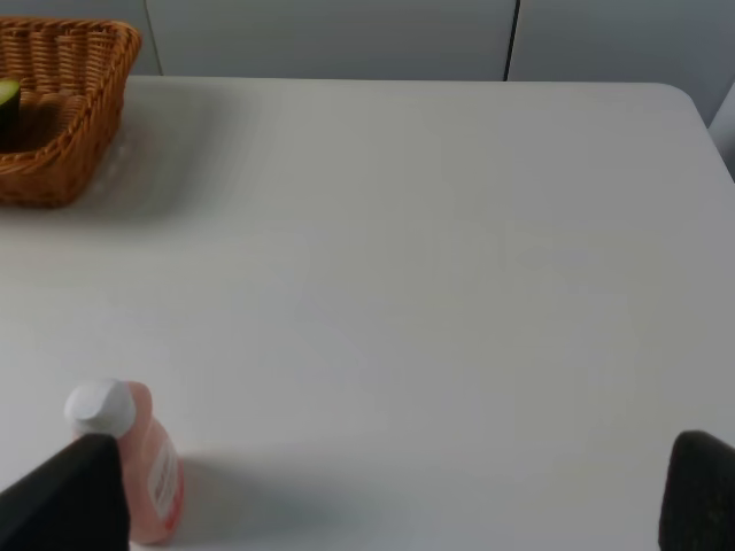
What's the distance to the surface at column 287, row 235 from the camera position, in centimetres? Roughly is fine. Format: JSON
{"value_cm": 53}
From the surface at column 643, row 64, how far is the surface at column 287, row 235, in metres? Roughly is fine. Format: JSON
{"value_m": 0.48}
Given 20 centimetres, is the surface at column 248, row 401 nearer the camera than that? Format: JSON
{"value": false}
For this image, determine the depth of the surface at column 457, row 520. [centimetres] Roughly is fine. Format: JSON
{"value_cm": 38}
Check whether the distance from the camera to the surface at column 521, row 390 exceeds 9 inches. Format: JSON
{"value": true}
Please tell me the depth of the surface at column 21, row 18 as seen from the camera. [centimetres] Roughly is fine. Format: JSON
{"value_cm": 60}
